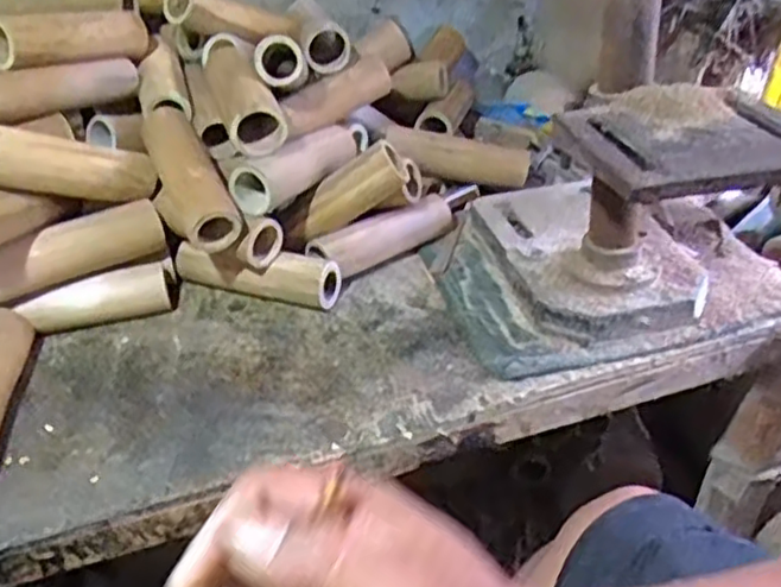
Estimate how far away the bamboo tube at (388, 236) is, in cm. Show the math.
Endpoints: (307, 254), (444, 199)
Actual size ≈ 16.9 cm
Size in the image = √((444 - 307)² + (254 - 199)²) = 148 px
Focal length ≈ 780 px
Distance from the camera = focal length × actual size / size in the image = 780 × 16.9 / 148 = 89.1 cm
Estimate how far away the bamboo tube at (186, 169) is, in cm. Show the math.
Endpoints: (148, 113), (220, 251)
Actual size ≈ 16.1 cm
Size in the image = √((220 - 148)² + (251 - 113)²) = 156 px
Distance from the camera = focal length × actual size / size in the image = 780 × 16.1 / 156 = 80.5 cm
